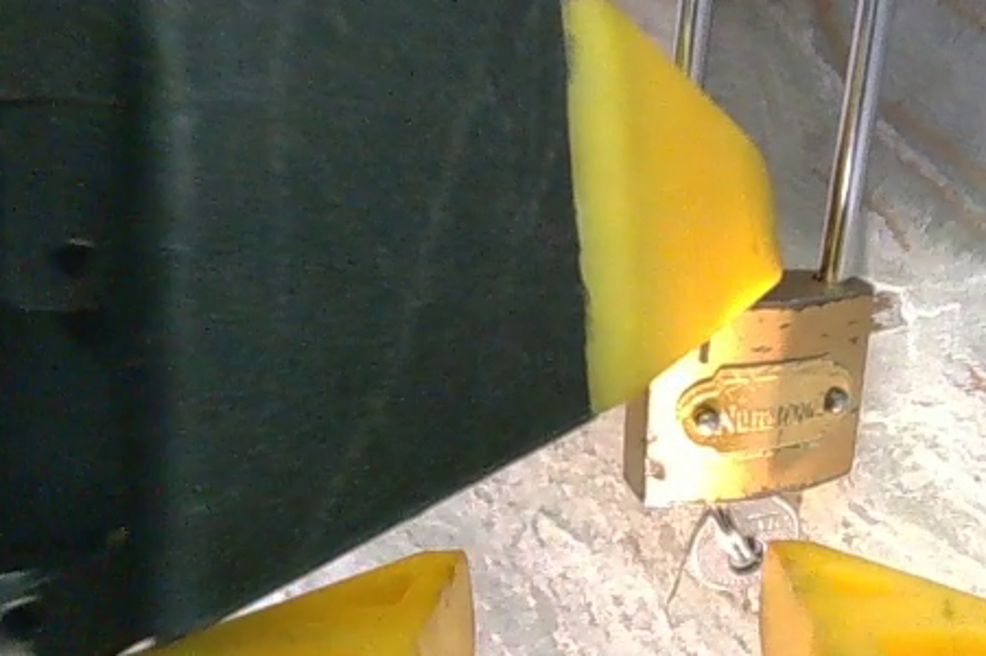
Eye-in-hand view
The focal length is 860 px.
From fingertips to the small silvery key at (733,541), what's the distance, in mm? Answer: 33
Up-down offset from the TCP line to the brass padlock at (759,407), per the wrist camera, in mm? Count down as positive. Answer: -16
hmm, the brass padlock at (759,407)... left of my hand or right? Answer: right
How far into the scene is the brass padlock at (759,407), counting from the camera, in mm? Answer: 97
